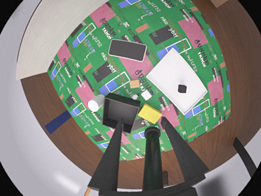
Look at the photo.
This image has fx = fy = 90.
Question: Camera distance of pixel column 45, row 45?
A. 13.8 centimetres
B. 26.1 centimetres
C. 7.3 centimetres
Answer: B

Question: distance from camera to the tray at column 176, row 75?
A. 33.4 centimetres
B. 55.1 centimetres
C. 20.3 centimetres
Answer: A

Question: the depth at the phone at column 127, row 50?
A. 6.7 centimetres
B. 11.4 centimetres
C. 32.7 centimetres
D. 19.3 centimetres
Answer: C

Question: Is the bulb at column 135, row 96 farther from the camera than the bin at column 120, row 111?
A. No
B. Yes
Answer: A

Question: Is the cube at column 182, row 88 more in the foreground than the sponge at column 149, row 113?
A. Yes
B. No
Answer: A

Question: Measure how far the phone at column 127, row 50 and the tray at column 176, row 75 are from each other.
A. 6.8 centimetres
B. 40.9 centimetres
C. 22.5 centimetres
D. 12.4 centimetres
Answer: C

